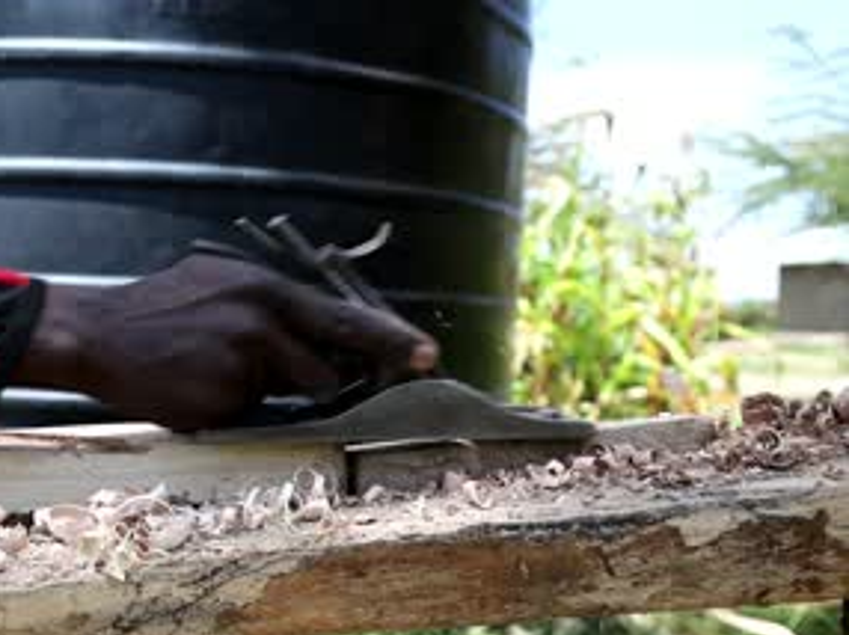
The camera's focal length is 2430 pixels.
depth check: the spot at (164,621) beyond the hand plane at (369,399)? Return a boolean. False
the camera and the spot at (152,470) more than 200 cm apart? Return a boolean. False
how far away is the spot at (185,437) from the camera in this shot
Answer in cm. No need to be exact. Roughly 111 cm
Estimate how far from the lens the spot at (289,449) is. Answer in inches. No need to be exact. Roughly 44 in
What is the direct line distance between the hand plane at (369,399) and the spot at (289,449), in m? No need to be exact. Roughly 0.04 m
